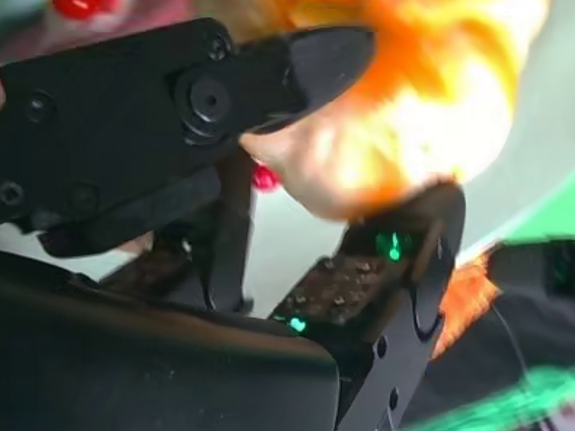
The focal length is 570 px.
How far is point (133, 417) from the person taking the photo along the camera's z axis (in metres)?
0.059

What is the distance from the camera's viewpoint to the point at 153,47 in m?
0.078

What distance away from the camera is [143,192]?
0.263 feet

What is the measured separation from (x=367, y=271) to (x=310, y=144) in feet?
0.102

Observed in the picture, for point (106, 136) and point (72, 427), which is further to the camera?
point (106, 136)

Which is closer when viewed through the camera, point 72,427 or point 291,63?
point 72,427

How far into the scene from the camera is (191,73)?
0.264 feet

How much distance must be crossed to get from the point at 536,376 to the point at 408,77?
92.9 centimetres

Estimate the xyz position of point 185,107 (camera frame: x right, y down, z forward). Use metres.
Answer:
(-0.014, -0.015, 0.081)

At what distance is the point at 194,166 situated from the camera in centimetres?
8.3

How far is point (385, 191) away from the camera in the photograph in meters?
0.129

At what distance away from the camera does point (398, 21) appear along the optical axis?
12.2 centimetres

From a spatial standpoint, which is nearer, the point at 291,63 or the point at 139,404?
the point at 139,404

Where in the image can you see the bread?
(449,44)

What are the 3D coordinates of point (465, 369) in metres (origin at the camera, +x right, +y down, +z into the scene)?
(0.289, 0.250, 0.895)

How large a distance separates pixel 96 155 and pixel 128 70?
0.012 m

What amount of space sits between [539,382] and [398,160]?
36.54 inches

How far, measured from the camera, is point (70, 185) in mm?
75
